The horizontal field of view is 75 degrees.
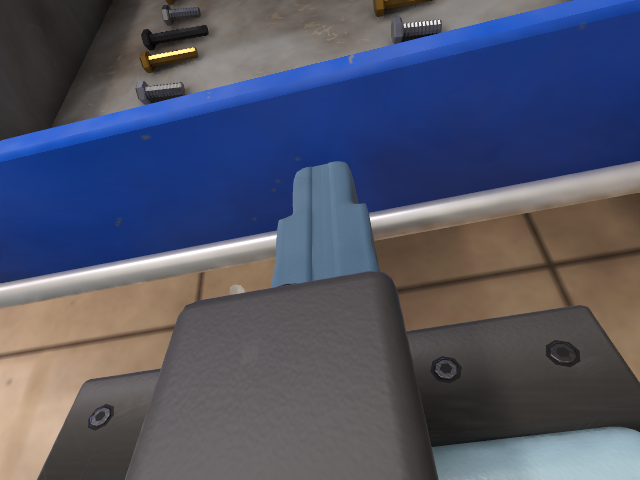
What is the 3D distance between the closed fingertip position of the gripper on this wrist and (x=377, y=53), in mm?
68

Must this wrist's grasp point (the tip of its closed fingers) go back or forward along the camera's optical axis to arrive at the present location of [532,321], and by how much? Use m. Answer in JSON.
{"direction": "back", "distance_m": 0.088}

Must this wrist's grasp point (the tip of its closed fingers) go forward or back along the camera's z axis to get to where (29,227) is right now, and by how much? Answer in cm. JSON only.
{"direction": "forward", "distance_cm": 7.9}

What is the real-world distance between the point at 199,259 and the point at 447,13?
34.0 cm

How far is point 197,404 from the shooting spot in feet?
0.15

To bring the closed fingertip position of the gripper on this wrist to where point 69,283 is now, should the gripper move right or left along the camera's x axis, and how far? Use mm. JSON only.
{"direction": "left", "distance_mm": 134}

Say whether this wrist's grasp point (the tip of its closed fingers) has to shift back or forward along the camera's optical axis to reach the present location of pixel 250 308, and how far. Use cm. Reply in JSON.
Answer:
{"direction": "back", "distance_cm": 10.2}

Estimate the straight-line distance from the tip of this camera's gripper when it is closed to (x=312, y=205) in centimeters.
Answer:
2.9

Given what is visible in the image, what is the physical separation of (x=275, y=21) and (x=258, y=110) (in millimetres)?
326

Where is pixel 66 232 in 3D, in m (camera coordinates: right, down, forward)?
(-0.148, -0.004, 0.242)

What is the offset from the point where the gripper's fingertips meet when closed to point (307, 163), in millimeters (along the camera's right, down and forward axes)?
(-10, -22, 54)

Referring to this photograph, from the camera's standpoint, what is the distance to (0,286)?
22.4 cm

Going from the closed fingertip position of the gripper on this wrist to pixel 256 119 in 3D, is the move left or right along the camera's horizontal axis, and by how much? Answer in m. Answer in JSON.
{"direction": "left", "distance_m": 0.032}

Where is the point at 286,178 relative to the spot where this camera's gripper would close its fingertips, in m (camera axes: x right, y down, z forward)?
(-0.021, -0.016, 0.061)

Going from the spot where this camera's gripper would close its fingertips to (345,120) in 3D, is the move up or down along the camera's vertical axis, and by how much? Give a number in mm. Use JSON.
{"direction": "up", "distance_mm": 38}

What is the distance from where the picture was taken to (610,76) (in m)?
0.18

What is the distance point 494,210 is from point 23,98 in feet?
1.43

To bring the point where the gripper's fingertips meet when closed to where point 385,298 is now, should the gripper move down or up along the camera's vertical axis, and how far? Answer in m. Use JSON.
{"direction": "down", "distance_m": 0.024}

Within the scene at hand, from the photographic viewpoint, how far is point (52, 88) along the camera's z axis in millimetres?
438

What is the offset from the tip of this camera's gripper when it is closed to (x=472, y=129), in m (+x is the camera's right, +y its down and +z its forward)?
(0.071, -0.037, 0.043)
